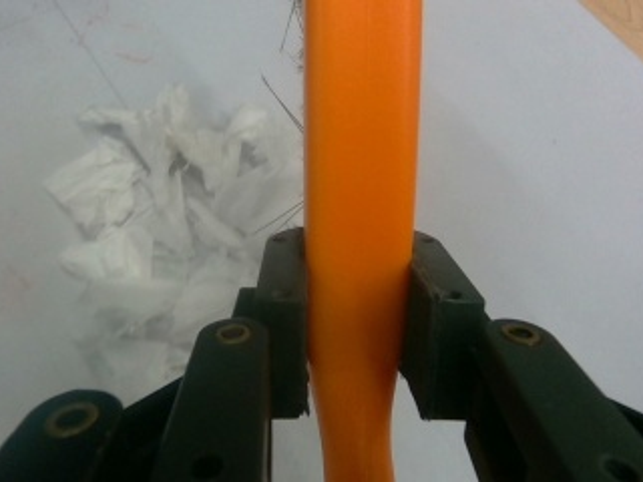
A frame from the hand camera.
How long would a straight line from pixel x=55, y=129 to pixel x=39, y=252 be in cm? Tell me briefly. That's roughly 6.9cm.
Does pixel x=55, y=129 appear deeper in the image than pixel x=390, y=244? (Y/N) Y
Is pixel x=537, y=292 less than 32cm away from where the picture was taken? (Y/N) Y
